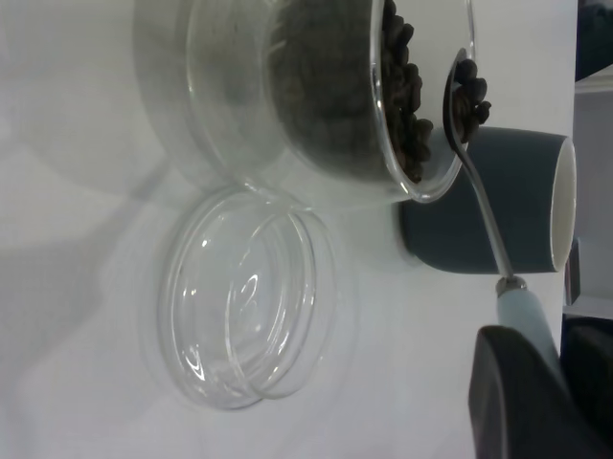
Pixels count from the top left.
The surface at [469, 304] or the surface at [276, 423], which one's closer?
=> The surface at [276, 423] is nearer the lens.
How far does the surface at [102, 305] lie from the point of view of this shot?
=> Around 188 millimeters.
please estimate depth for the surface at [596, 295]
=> Looks like 1767 millimeters.
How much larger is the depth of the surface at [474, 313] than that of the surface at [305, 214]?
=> 235 millimeters.
